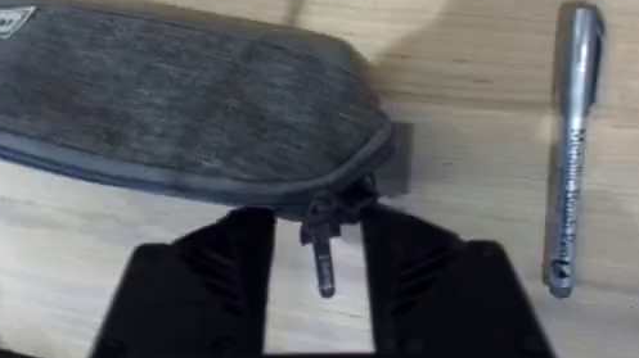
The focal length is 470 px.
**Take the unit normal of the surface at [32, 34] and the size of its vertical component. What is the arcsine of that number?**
31 degrees.

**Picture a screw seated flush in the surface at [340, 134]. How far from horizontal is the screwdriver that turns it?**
36 degrees.

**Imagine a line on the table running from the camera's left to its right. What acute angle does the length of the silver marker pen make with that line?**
82 degrees.

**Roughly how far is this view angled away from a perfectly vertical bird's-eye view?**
28 degrees.

